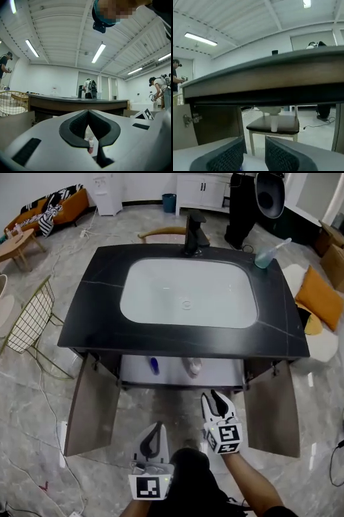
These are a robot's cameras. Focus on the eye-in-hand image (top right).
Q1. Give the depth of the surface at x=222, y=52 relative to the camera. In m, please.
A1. Maybe 4.049 m.

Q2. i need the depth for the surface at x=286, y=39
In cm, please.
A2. I'd say 290.8 cm.

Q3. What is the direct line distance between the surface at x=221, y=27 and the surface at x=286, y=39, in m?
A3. Estimated: 2.179 m.

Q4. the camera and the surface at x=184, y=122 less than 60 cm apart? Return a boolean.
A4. true

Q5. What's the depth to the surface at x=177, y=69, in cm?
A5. The depth is 307.3 cm.

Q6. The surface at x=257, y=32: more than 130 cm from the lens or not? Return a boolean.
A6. true

